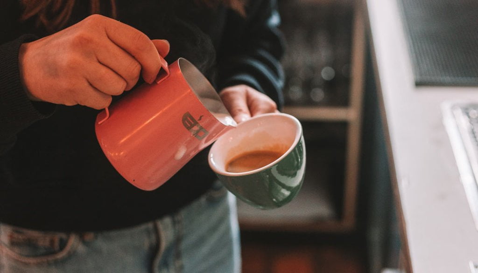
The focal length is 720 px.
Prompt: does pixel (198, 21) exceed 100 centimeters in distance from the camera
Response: no

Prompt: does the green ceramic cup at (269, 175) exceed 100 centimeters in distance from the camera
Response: no

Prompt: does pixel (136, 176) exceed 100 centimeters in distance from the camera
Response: no

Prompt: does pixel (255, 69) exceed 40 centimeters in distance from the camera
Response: yes

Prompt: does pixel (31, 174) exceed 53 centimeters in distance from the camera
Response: yes

